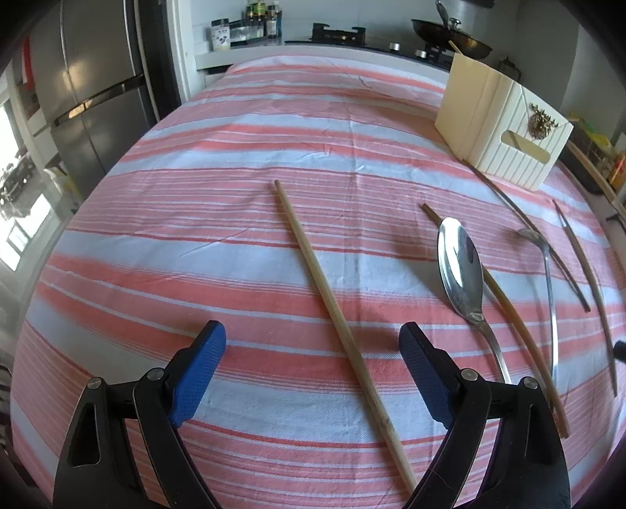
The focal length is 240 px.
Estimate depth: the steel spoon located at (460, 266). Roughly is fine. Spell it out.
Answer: thirteen centimetres
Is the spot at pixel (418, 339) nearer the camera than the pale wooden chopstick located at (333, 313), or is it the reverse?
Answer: the spot at pixel (418, 339)
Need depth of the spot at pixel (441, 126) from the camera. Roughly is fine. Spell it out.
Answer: twenty-six centimetres
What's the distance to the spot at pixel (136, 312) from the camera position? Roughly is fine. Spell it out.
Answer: twelve centimetres
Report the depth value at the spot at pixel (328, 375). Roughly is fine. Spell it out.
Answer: eleven centimetres
